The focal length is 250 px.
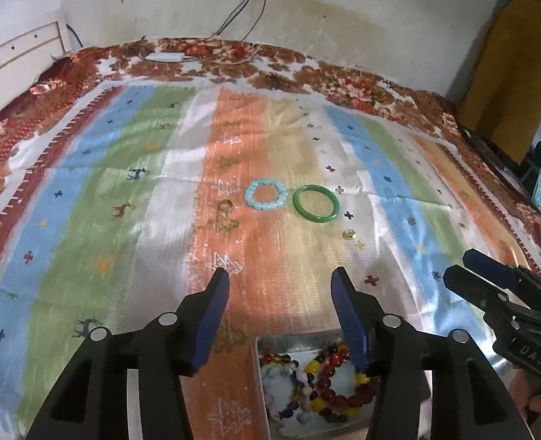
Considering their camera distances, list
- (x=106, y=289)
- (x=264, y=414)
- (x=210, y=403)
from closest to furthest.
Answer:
(x=264, y=414), (x=210, y=403), (x=106, y=289)

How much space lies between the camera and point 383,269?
313mm

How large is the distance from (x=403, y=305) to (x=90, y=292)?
0.369 metres

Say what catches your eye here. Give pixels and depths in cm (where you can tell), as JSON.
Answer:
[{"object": "small gold ring", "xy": [349, 234]}, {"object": "light blue bead bracelet", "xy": [266, 195]}, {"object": "striped cover", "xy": [95, 209], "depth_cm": 27.3}, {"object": "green bangle", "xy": [316, 205]}, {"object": "floral bedspread", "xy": [355, 81], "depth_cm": 85.9}, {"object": "metal tin", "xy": [270, 389], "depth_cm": 18.8}]

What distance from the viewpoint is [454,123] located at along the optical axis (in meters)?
0.882

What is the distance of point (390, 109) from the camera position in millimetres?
845

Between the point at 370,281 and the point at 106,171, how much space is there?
423 mm

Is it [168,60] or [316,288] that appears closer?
[316,288]

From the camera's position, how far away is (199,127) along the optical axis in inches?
18.05

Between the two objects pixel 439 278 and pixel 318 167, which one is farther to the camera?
pixel 318 167

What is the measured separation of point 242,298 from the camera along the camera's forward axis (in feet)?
0.824

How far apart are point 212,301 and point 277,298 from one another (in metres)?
0.175

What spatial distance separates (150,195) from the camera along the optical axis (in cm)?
31.3

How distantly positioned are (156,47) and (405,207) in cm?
101.6

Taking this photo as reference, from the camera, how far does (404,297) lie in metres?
0.281

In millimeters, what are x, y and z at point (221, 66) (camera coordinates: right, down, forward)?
(-174, -528, 721)

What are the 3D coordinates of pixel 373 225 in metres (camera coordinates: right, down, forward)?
(0.164, 0.010, 0.370)

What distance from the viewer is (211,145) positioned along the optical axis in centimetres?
42.4
